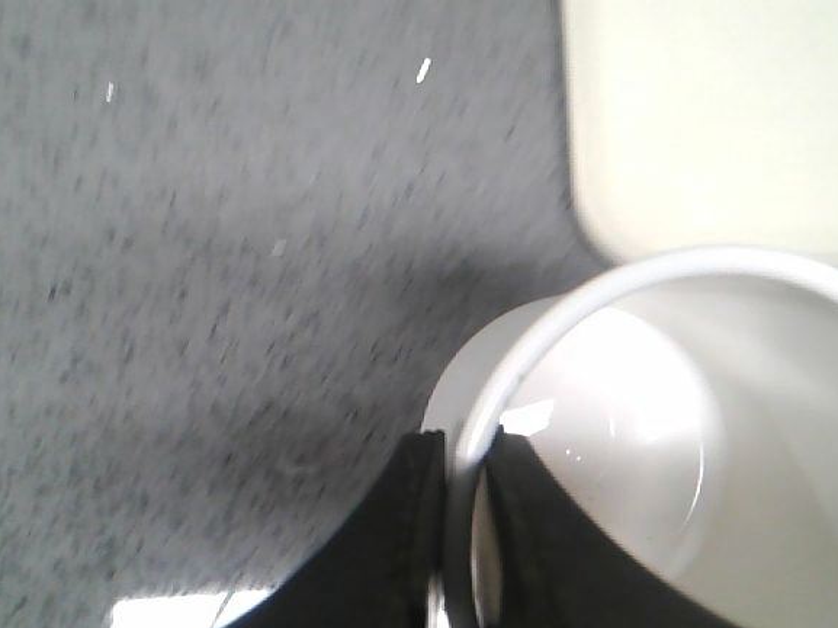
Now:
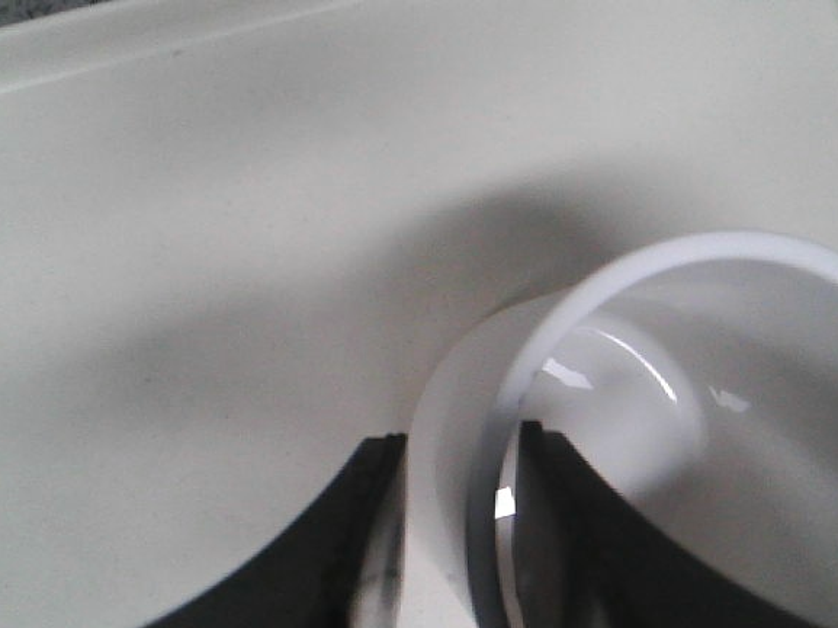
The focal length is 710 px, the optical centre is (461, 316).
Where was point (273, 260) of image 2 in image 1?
out of view
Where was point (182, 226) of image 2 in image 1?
out of view
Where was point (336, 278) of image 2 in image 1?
out of view
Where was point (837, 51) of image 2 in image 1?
out of view
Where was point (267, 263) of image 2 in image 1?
out of view
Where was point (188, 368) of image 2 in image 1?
out of view
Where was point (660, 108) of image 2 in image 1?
out of view
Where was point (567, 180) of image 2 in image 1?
out of view
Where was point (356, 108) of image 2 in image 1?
out of view
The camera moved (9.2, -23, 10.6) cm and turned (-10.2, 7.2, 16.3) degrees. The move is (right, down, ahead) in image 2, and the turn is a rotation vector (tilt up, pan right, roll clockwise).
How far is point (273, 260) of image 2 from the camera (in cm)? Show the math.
Same point in image 1: out of view, so can't triangulate
Estimated depth ≈ 18.2 cm
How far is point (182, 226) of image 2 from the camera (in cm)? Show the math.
Same point in image 1: out of view, so can't triangulate
Estimated depth ≈ 17.8 cm
